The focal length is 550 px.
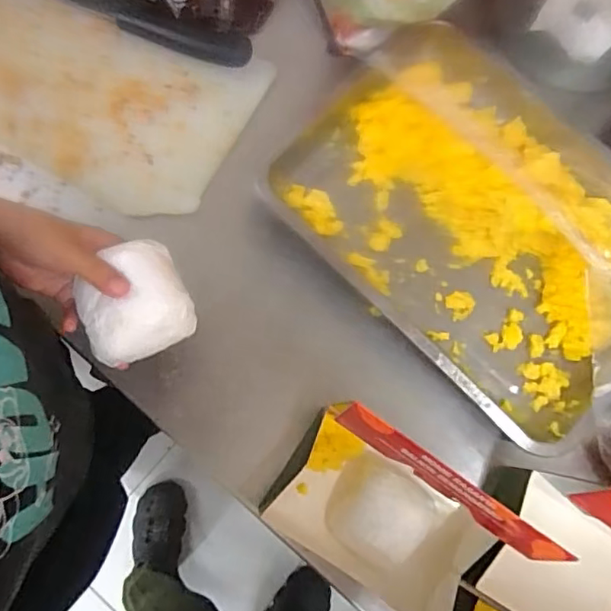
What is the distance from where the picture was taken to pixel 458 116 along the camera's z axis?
60.0 cm

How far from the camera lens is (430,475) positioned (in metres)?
0.41

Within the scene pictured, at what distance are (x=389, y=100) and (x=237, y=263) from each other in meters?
0.24

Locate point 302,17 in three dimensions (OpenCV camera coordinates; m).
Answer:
(-0.004, -0.341, 0.643)

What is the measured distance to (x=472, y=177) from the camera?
571 millimetres

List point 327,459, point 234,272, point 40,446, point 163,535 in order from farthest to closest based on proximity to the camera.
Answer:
point 163,535 → point 234,272 → point 327,459 → point 40,446

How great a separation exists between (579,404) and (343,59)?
434 mm

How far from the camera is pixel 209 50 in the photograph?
58.6 centimetres

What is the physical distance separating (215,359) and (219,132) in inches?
9.62

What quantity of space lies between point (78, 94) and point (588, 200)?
1.820 ft

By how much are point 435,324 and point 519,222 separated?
13.1 centimetres

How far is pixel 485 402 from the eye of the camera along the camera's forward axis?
51.8 cm

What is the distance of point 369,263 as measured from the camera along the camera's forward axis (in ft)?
1.88

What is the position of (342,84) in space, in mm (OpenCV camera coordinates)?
(40, -241, 596)

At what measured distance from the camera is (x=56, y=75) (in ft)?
1.90

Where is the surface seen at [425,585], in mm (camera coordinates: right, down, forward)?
(101, 237, 485)

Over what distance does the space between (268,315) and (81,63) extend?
13.63 inches

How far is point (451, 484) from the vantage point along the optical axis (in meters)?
0.39

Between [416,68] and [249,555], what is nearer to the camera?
[416,68]

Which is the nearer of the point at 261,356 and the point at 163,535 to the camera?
the point at 261,356

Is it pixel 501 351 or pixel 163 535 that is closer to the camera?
pixel 501 351

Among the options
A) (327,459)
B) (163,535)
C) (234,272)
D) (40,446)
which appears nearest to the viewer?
(40,446)

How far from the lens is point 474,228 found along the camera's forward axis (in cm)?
59.1
